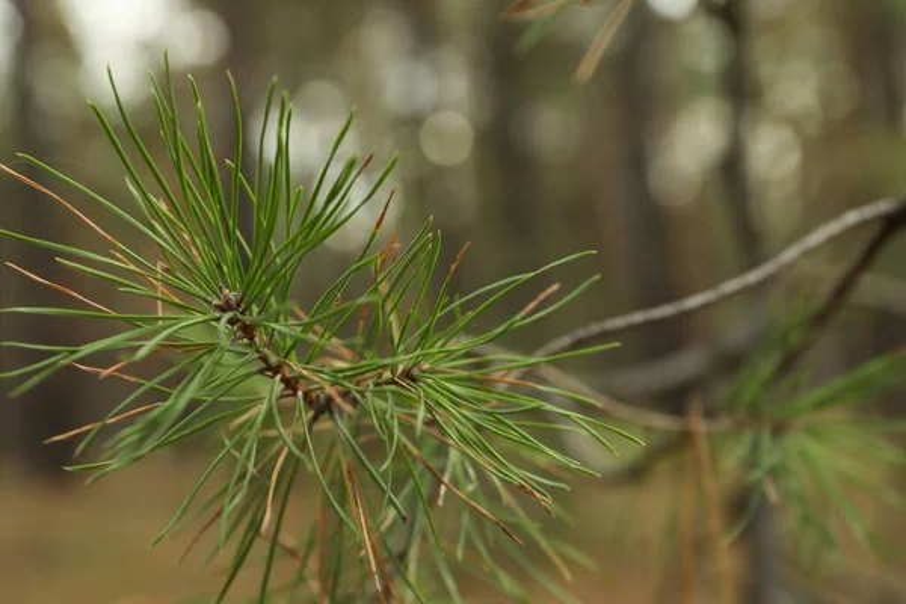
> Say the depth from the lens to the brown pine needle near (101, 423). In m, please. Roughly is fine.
0.25 metres.
